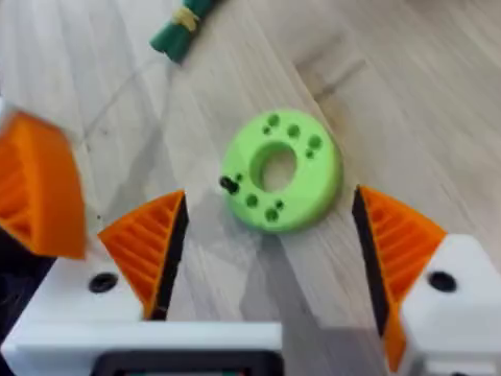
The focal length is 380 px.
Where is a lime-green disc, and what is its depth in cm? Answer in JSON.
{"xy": [278, 210], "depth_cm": 26.0}
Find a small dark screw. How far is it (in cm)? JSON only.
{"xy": [227, 183], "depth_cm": 27.3}
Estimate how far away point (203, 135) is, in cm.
33.4
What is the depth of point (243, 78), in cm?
33.0
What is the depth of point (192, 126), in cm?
34.2
